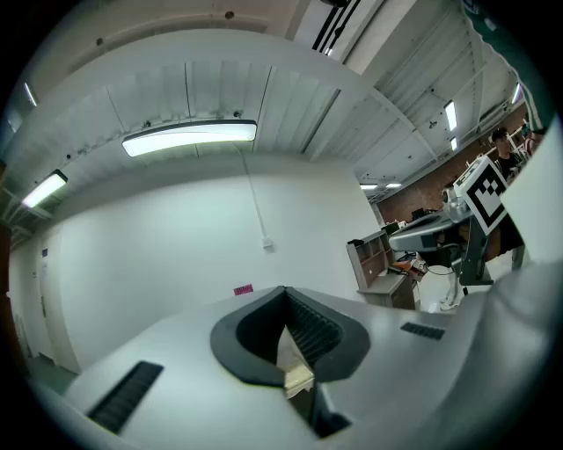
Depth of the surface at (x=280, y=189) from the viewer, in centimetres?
160.7 cm

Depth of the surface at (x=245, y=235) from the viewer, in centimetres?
129.2 cm

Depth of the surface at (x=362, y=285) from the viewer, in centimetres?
143.9 cm

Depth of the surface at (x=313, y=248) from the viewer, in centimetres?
146.8 cm

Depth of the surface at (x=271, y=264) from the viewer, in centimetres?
127.0 cm

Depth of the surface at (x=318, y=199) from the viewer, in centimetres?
174.4 cm

